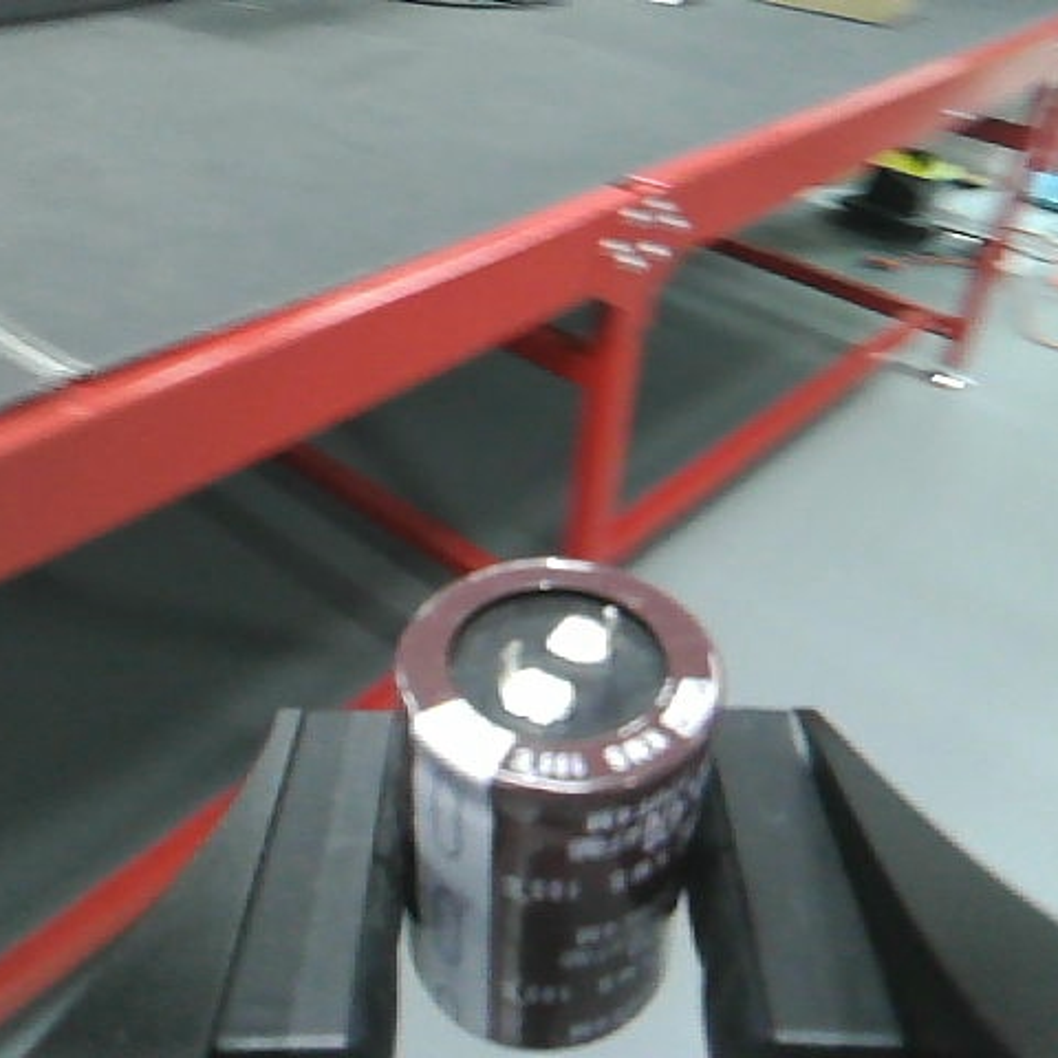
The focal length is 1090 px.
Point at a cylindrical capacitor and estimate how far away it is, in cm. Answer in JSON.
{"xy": [558, 684], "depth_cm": 10.9}
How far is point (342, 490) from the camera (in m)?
1.857
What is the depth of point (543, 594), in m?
0.119
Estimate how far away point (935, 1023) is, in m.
0.077
